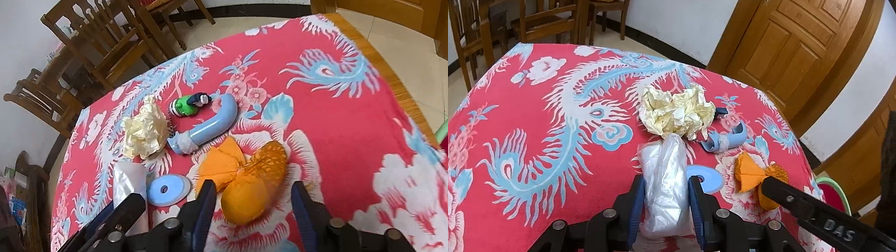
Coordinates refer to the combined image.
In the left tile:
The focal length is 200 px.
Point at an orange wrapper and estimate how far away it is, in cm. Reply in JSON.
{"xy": [246, 179], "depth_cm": 12.2}
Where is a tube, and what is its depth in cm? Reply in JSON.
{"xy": [211, 127], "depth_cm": 16.9}
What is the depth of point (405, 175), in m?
0.110
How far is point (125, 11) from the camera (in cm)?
72.8
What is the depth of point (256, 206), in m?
0.116
